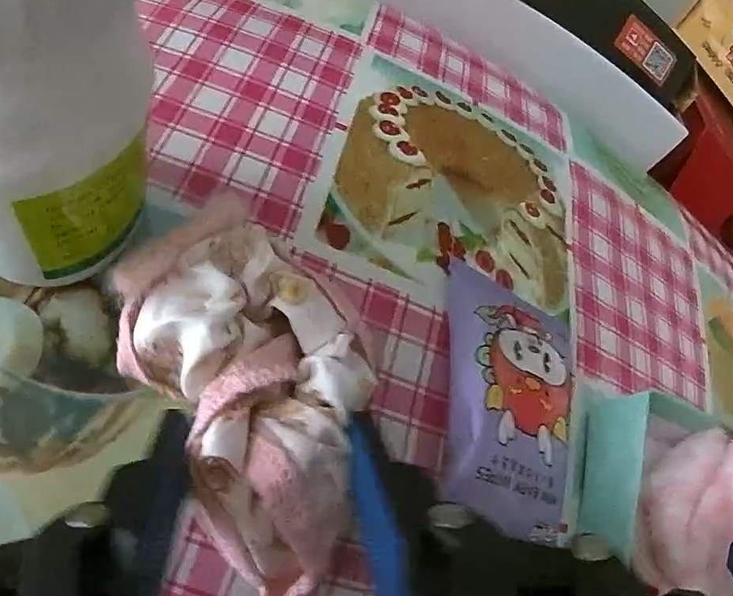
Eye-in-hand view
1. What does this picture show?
It shows a gripper's jaws around a bunched-up piece of pink and white fabric on a tabletop, with a bottle, a packet and boxes nearby.
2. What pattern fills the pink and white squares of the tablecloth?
A plaid check
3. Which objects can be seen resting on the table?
A white bottle, a bunched-up pink and white fabric item, a purple packet, an open teal box with something fluffy and pink in it, and some other boxes.
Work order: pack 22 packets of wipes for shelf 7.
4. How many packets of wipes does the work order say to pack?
The work order says to pack 22 packets of wipes.
5. Let me check the distance from the crumpled pink-and-white scrunchie at pixel (x=258, y=383) to the spot at (x=482, y=111). Report lengths in millimetres. Just the number.
184
